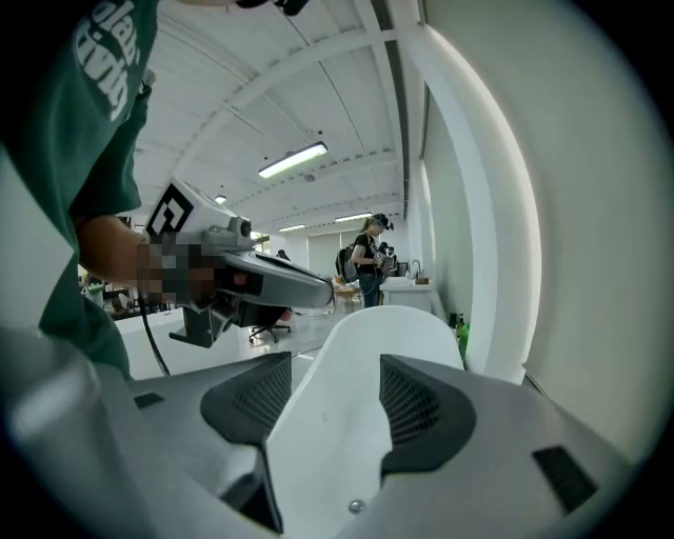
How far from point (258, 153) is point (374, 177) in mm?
2199

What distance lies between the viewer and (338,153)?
226.1 cm

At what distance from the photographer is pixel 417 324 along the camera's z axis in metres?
0.97

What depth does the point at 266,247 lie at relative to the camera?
5.25 meters

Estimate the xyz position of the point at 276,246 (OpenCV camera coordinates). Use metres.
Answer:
(-2.094, -0.930, 5.139)

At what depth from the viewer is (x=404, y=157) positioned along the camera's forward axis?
2242 millimetres

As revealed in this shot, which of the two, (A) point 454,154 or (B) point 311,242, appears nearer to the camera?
(A) point 454,154

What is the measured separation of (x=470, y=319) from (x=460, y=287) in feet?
0.99

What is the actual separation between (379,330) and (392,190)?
3572 mm

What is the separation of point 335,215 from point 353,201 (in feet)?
1.98

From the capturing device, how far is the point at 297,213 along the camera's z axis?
4375 millimetres

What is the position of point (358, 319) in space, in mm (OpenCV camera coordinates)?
(140, 312, 1064)

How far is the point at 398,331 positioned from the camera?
3.297 ft

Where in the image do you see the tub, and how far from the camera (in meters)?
(391,325), 1.035 meters

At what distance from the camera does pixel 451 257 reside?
50.81 inches

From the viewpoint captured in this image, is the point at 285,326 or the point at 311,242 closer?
the point at 285,326

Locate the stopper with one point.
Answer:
[356, 507]

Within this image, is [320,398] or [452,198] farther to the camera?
[452,198]

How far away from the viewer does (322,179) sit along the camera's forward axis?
8.936 ft
